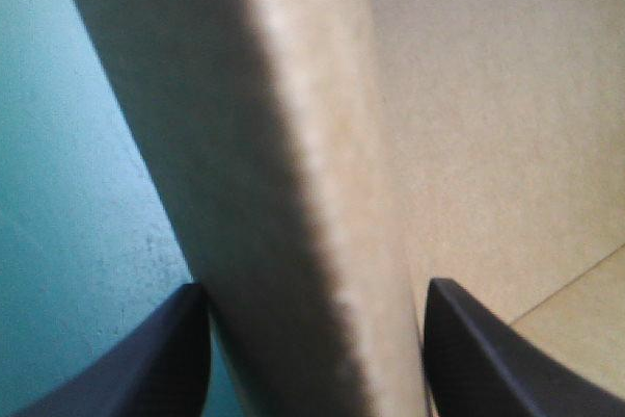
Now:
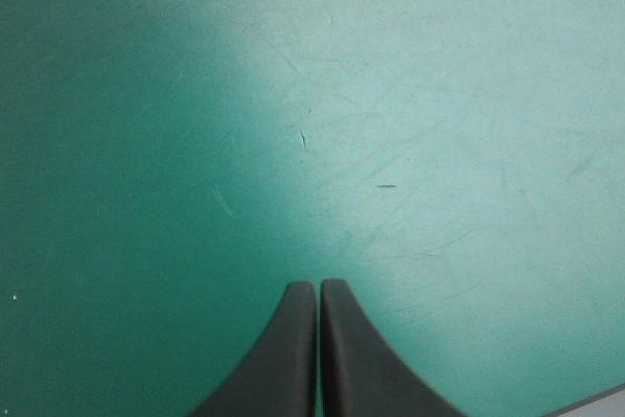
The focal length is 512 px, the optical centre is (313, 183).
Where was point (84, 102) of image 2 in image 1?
out of view
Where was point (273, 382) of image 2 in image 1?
on the gripper
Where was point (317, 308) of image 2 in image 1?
on the gripper
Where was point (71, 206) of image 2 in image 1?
out of view
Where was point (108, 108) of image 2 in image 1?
out of view
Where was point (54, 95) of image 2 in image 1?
out of view
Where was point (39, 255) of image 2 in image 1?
out of view
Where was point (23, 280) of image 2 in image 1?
out of view
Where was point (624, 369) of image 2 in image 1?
out of view
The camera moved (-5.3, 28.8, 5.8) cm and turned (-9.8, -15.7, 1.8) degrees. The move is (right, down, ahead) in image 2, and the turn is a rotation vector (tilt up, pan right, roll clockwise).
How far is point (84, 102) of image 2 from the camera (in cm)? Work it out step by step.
In image 1: out of view, so can't triangulate
Depth by eye ≈ 27.5 cm
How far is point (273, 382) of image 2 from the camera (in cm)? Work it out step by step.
In image 1: it moves with the camera, so can't triangulate
Depth by eye ≈ 7.6 cm
